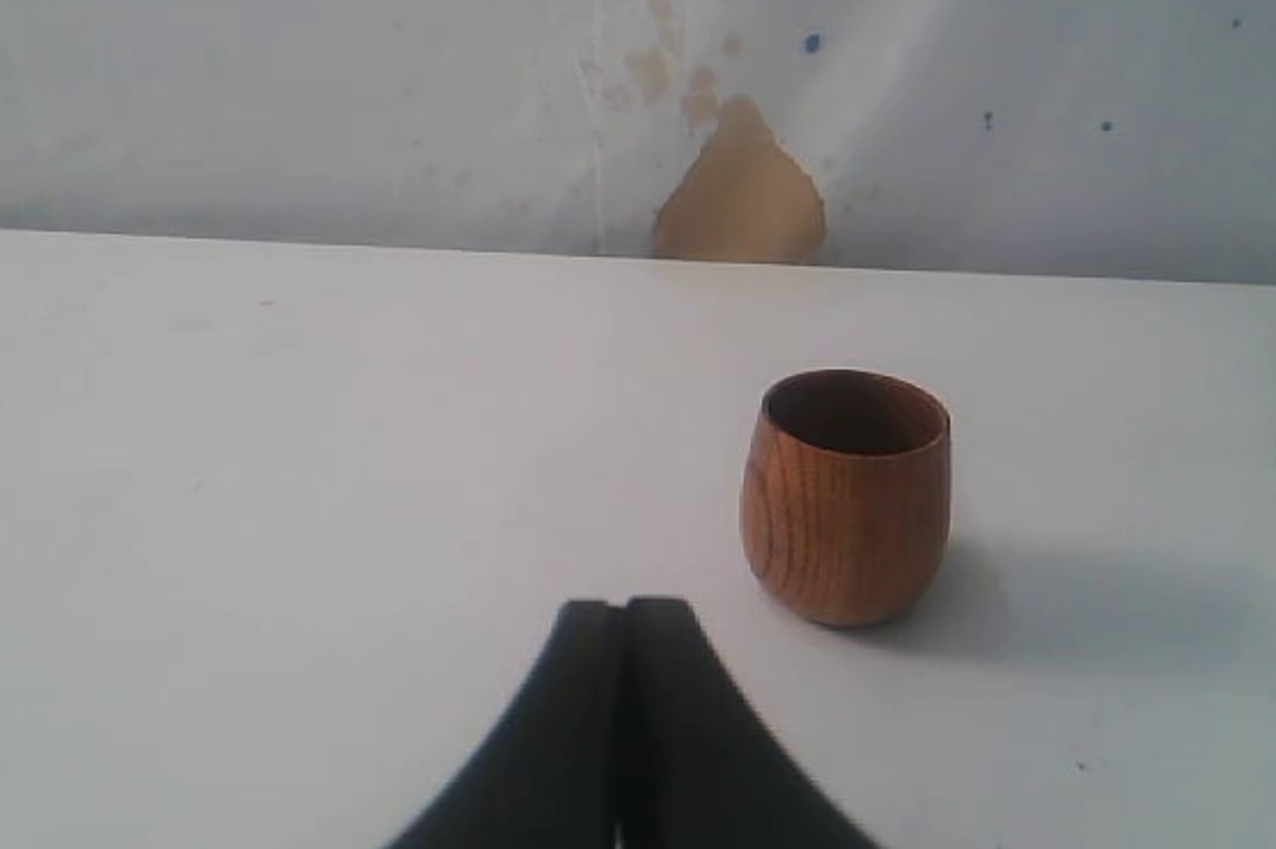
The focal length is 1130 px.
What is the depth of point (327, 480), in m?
0.499
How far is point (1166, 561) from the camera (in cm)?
45.4
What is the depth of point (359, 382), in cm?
58.4
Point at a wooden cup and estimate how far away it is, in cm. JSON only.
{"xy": [845, 492], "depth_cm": 38.1}
